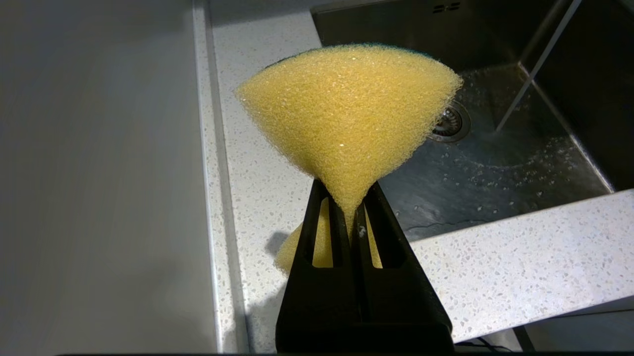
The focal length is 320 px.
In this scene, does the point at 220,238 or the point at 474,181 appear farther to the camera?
the point at 474,181

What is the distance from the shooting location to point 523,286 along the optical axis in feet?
1.040

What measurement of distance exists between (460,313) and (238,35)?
470 mm

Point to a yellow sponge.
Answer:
(347, 113)

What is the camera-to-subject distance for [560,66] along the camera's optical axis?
2.171 feet

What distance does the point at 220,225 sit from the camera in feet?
1.000

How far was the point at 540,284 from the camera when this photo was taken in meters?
0.317

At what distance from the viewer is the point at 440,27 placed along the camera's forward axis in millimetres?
641

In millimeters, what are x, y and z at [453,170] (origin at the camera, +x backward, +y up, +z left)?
(-648, 24, -271)

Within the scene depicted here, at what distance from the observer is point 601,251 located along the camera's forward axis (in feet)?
1.087

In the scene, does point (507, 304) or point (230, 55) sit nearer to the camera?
point (507, 304)

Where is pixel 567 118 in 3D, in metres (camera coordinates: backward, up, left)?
(-0.667, 0.132, -0.518)

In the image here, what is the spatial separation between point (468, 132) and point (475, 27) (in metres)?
0.215

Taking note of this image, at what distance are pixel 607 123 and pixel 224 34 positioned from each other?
0.696 meters

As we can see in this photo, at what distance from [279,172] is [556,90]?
656 mm

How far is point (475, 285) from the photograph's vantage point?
317 millimetres

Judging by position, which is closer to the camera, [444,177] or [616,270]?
[616,270]

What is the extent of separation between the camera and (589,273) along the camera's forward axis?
322 mm
